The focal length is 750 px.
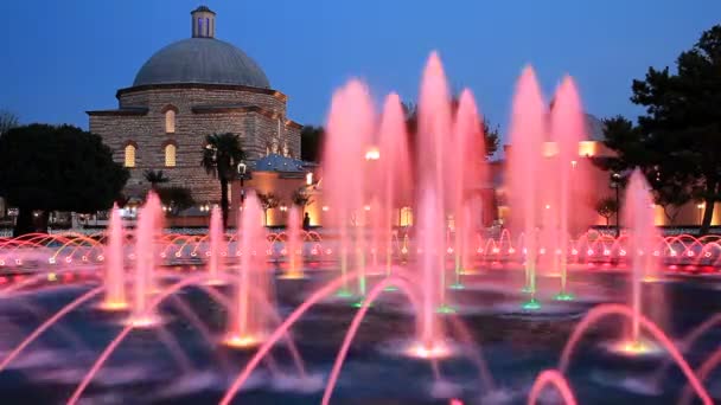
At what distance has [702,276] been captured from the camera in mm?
14961

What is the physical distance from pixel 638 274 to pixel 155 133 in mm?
52357

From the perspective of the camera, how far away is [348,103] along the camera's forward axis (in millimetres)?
19047

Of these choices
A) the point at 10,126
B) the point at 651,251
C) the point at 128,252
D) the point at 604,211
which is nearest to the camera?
the point at 651,251

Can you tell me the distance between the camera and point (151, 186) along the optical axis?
183ft

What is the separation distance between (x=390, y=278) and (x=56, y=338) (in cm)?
716

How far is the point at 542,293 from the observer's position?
12.3 m

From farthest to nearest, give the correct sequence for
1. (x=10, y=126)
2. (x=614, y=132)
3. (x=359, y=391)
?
(x=10, y=126) → (x=614, y=132) → (x=359, y=391)

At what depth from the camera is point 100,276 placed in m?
15.1

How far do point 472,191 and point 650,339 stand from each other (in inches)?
1316

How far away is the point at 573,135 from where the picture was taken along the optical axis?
29.3 m

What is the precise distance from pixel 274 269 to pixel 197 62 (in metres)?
45.9

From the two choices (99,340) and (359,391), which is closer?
(359,391)

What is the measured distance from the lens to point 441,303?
10703mm

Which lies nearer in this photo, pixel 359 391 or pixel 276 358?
pixel 359 391

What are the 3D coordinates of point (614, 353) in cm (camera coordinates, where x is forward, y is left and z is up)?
(743, -253, -151)

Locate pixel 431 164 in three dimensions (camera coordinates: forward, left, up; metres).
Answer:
(32.00, -3.03, 1.65)

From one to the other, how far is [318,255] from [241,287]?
868 cm

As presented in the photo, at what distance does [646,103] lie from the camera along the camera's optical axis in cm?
2816

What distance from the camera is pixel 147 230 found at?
41.4 feet

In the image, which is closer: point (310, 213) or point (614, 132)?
point (614, 132)

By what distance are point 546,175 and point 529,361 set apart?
3061 cm

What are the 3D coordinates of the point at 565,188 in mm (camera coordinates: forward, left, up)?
(34812, -9553, 637)
